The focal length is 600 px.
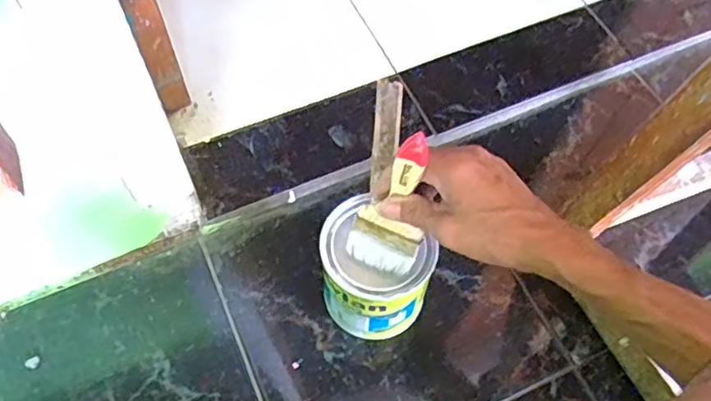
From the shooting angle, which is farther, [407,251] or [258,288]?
[258,288]

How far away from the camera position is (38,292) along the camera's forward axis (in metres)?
0.648

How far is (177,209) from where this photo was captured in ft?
2.129

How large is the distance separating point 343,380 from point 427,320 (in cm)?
10.8

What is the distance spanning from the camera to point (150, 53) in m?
0.637

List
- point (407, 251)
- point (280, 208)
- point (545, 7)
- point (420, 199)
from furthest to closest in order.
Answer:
point (545, 7) → point (280, 208) → point (407, 251) → point (420, 199)

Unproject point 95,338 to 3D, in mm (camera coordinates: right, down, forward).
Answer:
(-269, 143, 626)

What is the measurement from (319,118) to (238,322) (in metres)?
0.262

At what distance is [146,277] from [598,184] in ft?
1.565

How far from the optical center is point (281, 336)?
63.4cm

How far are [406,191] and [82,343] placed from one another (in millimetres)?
398

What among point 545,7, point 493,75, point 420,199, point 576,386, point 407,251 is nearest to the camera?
point 420,199

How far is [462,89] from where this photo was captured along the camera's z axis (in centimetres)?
78.8

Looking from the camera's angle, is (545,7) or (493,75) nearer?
(493,75)

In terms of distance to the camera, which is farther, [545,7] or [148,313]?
[545,7]

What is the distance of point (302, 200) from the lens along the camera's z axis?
0.711 m

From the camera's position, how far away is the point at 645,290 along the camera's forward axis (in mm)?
376

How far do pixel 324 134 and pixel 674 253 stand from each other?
1.420 ft

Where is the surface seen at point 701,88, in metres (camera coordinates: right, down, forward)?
(0.246, -0.080, 0.429)

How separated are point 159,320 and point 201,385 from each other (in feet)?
0.279

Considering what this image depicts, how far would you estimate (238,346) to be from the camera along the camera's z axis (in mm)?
625

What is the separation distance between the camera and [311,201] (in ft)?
2.339

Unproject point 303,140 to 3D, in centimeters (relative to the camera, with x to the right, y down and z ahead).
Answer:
(-6.3, -7.3, 73.4)
